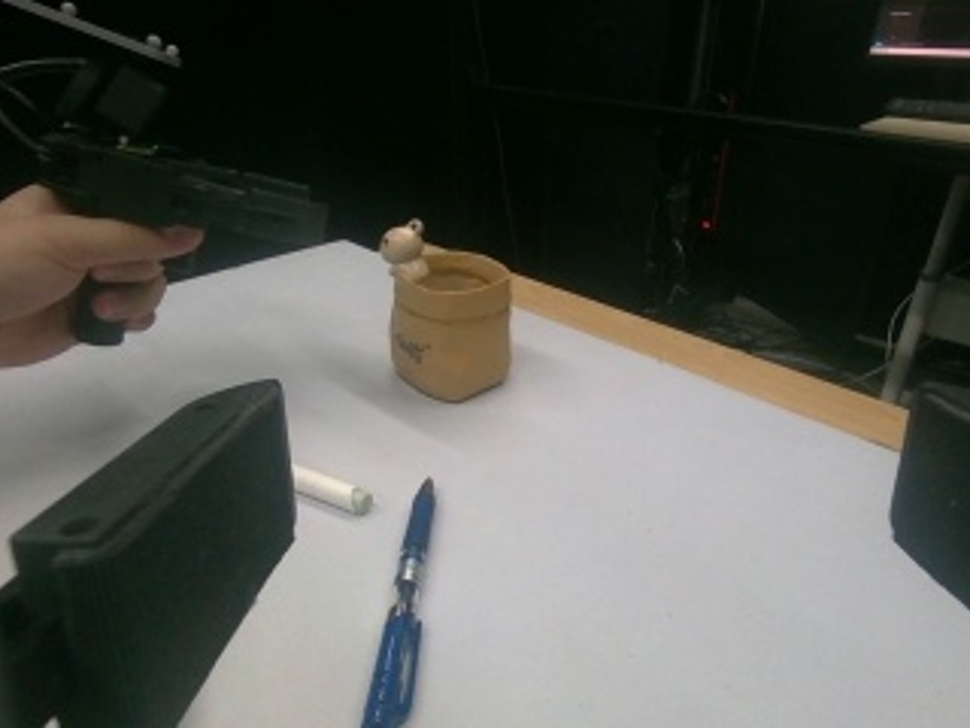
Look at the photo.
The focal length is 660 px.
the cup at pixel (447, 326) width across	7.5 cm
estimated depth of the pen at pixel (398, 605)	27.0 cm
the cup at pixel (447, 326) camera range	40.3 cm
